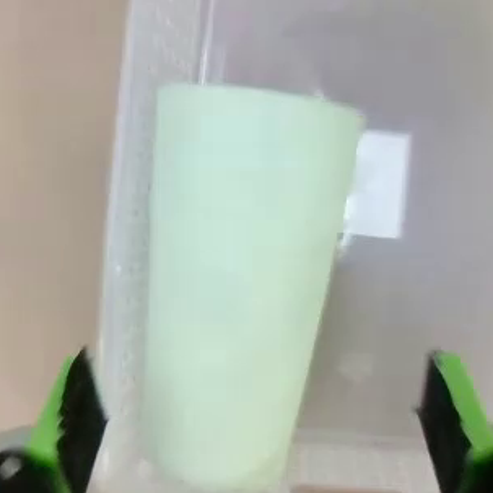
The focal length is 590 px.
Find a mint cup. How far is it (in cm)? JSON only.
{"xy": [254, 163], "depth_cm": 19.2}
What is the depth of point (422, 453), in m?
0.271
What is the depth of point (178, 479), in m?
0.219
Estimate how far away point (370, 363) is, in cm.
28.2
